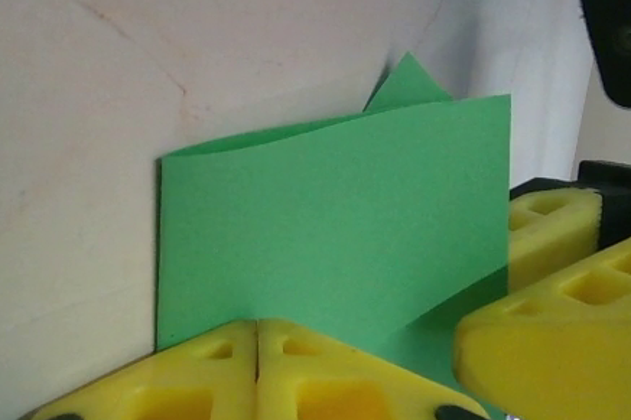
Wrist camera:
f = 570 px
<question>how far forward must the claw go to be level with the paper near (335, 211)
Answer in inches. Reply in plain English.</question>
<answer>The axial distance from the jaws to the paper near (335, 211) is 0.5 inches.</answer>
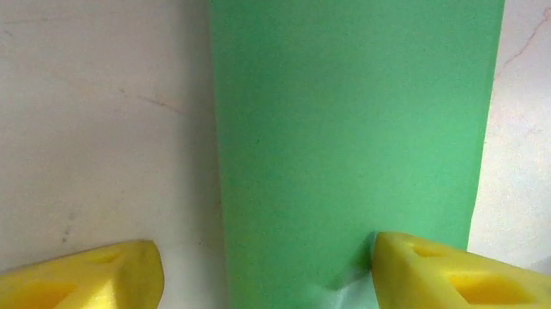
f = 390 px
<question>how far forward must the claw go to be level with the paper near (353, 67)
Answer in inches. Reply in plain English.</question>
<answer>The axial distance from the jaws to the paper near (353, 67) is 0.7 inches.</answer>
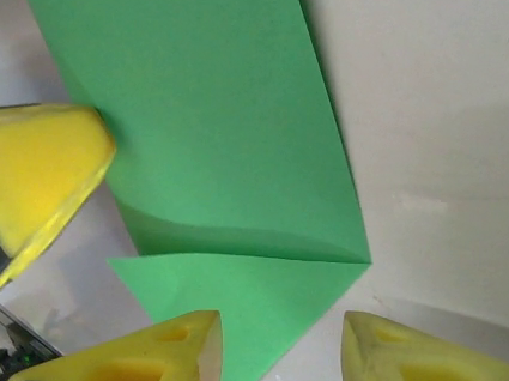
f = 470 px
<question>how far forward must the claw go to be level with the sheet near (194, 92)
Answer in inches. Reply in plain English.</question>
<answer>The axial distance from the jaws to the sheet near (194, 92) is 1.9 inches.</answer>
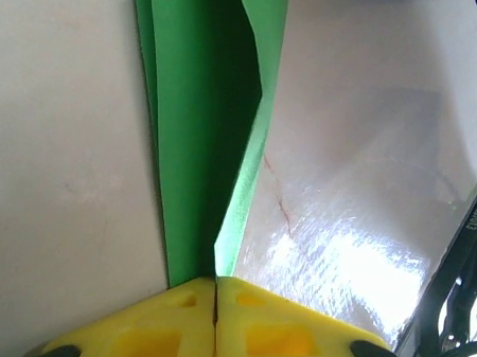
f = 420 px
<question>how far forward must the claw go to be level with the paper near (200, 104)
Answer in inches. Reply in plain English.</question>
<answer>The axial distance from the jaws to the paper near (200, 104) is 0.5 inches.</answer>
